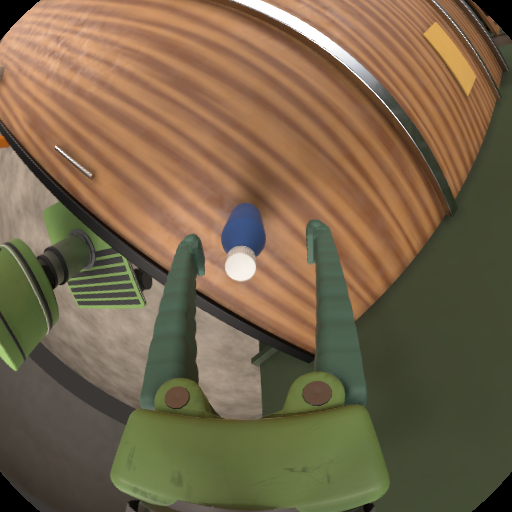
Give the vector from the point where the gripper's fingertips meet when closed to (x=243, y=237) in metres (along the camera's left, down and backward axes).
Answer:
(0.012, -0.005, 0.010)

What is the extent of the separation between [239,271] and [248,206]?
0.585 ft

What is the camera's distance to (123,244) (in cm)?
38.6

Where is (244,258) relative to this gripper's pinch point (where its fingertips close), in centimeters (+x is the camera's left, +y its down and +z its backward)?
(0.8, 1.8, 4.8)

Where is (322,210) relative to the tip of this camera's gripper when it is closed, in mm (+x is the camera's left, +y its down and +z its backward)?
(-138, -77, -155)

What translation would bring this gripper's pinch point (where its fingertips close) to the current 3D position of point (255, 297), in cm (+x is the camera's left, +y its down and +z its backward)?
(-0.1, 11.2, -23.3)

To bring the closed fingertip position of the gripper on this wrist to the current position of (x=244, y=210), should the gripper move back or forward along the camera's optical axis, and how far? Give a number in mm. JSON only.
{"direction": "forward", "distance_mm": 67}

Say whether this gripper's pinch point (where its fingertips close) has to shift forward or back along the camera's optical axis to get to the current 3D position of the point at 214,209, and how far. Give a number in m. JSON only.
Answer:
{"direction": "forward", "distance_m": 0.150}

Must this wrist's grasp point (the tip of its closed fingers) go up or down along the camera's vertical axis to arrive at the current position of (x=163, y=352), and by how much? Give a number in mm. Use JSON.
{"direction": "down", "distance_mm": 58}

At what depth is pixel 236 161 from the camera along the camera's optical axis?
1.141 ft

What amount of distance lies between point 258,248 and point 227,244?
0.04 m

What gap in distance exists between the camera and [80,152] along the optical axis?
0.31 m

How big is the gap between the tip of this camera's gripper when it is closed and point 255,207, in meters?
0.15

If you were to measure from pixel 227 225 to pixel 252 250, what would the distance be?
0.06m

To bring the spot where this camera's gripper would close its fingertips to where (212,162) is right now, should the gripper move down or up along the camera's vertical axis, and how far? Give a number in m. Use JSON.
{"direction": "up", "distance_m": 0.161}

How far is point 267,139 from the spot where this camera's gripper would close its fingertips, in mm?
226

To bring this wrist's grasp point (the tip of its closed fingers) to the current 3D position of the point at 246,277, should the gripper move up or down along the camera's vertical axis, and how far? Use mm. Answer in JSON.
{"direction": "down", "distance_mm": 36}

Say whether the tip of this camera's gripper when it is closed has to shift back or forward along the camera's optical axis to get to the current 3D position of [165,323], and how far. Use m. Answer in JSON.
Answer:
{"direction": "back", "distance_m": 0.139}

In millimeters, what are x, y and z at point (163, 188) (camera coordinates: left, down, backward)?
(186, -136, -361)

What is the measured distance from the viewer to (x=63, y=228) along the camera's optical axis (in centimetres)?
63.2
